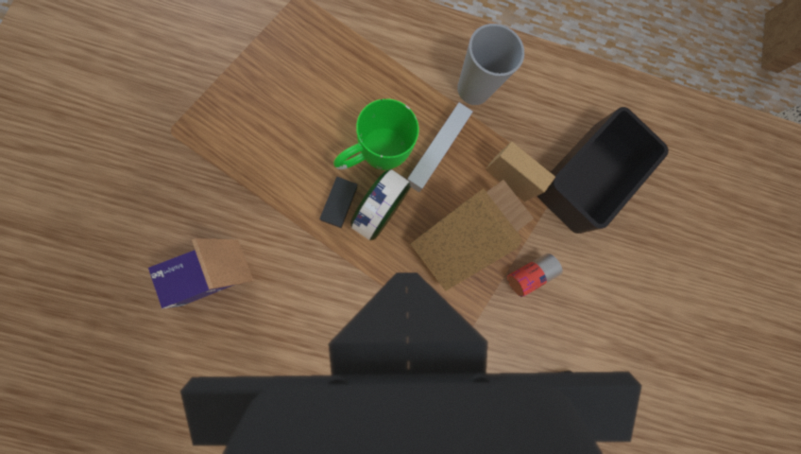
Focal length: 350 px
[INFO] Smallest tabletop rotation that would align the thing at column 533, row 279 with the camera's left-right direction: 28°
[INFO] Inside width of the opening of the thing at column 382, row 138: 7.1 cm
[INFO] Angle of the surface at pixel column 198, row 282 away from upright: 90°
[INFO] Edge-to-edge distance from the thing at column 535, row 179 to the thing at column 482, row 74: 7.4 cm
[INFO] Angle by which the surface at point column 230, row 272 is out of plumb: 16°
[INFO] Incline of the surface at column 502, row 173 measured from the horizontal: 90°
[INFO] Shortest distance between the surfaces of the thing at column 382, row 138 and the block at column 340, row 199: 1.1 cm
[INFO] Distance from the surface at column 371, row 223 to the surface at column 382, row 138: 14.9 cm
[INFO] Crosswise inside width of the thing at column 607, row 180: 8.0 cm
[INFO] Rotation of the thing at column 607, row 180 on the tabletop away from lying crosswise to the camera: 45°
